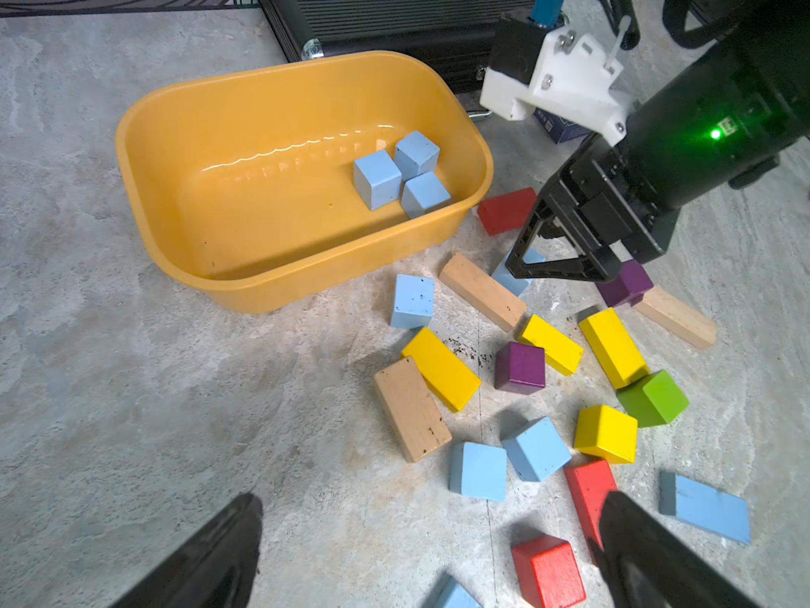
Relative distance to fingertips: is the blue block at (691, 501) or the yellow bin at (239, 150) closer?
=> Looks like the blue block.
Figure out whether the blue cube at (377, 176) lies left or right of the hand.
=> That's left.
I need the approach-axis distance from the fingertips to the blue cube at (377, 176). Give it in cm.
=> I'd say 24 cm.
Vertically, in the gripper's view, how far is the blue cube at (377, 176) from the jaws' center line (cm)?
=> Roughly 5 cm up.
